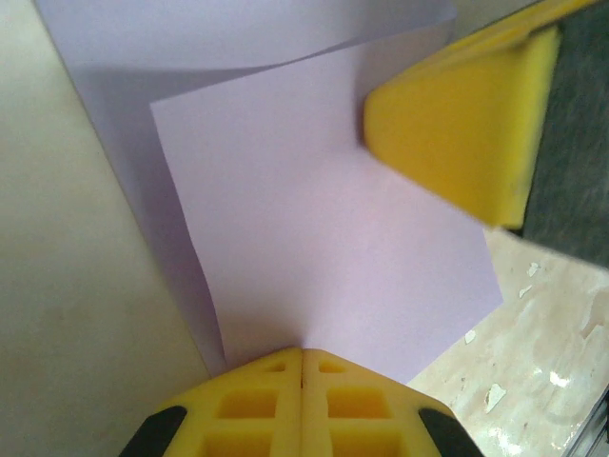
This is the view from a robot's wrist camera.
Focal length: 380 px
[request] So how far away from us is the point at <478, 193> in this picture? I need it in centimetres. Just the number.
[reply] 7.0
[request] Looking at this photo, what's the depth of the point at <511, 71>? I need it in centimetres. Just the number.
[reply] 5.8
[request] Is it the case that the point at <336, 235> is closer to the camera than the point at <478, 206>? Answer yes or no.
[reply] no
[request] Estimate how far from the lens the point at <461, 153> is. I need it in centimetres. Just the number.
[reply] 7.1
